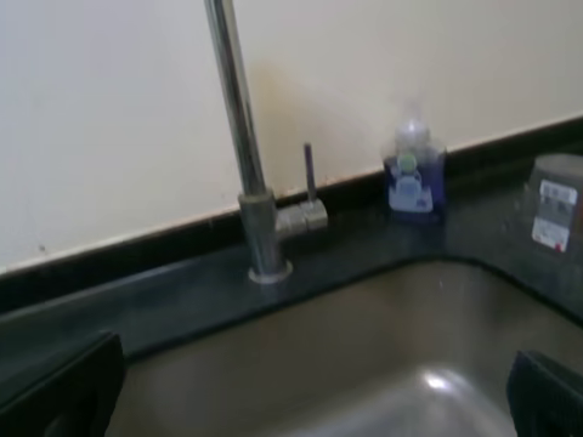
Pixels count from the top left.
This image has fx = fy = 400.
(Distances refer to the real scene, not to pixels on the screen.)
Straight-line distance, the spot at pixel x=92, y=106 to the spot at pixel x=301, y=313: 30.8 centimeters.
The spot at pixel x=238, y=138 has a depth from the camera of 39.3 centimeters.
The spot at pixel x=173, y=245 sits 48.6 centimeters from the camera.
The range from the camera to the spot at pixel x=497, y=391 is 42.4 centimeters.
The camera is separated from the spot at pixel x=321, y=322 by 42.0 centimeters.
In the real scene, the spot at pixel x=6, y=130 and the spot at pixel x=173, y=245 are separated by 20.0 centimeters, point to point.
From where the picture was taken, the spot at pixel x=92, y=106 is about 42.9 centimeters away.
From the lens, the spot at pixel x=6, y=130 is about 41.0 centimeters away.
